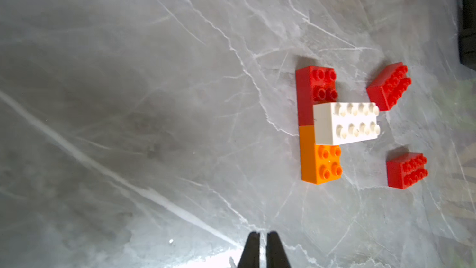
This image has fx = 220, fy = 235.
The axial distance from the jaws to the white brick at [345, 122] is 96 mm.
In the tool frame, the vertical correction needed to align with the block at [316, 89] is 28 mm up.
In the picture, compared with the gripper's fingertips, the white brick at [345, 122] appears higher.
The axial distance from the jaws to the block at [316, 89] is 115 mm.
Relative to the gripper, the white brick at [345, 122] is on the right.
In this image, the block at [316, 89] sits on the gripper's right.
